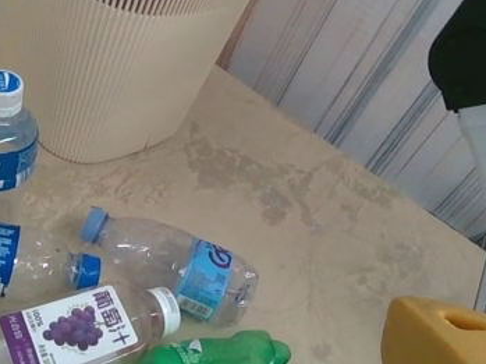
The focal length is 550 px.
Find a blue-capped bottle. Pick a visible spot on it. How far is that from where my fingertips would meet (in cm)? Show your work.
Where the fingertips would meet: at (175, 324), depth ≈ 9.4 cm
Blue-capped bottle: at (212, 282), depth ≈ 46.4 cm
Forward = object depth − fingertip depth = 46.4 − 9.4 = 37.0 cm
Right of the fingertips ≈ 3.4 cm
Down from the fingertips ≈ 9.9 cm
Straight-line distance = √(forward² + right² + down²) = √(37.0² + 3.4² + 9.9²) = 38.5 cm
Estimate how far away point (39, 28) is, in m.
0.512
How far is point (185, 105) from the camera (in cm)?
62.6
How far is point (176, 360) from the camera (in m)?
0.388
